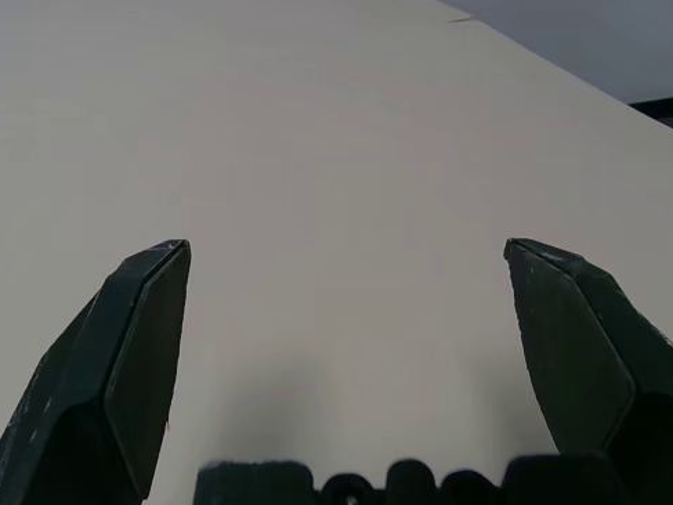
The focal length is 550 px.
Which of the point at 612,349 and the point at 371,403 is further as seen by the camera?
the point at 371,403

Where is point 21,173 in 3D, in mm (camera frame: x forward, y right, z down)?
(267, -162, -40)

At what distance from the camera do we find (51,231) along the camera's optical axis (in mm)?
228

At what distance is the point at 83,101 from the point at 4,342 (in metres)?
0.203

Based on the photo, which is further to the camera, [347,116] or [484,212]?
[347,116]

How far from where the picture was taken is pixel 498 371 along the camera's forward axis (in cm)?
17.0

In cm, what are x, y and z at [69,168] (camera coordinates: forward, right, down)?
(27.0, -13.8, -4.4)

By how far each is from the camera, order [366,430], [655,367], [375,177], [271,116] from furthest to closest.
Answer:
[271,116]
[375,177]
[366,430]
[655,367]

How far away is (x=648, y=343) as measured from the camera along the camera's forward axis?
0.083 m

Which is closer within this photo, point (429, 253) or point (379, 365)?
point (379, 365)

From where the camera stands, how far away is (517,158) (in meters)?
0.274

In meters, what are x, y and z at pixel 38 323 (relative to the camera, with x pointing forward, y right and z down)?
(0.186, -0.105, 0.025)

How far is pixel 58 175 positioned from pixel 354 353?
0.186m

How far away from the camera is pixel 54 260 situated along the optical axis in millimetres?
212

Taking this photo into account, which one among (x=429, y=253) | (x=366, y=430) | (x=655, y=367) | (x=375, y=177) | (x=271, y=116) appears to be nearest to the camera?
(x=655, y=367)

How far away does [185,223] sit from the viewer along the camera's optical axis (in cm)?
23.2

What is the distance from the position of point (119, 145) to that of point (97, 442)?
244 mm

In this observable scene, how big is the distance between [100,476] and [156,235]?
15.7cm

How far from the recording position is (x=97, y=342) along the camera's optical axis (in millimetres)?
80

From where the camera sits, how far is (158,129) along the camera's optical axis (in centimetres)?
30.2

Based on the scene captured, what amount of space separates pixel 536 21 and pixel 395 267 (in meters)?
0.778

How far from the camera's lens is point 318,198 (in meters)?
0.246

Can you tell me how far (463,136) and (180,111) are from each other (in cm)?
16.6
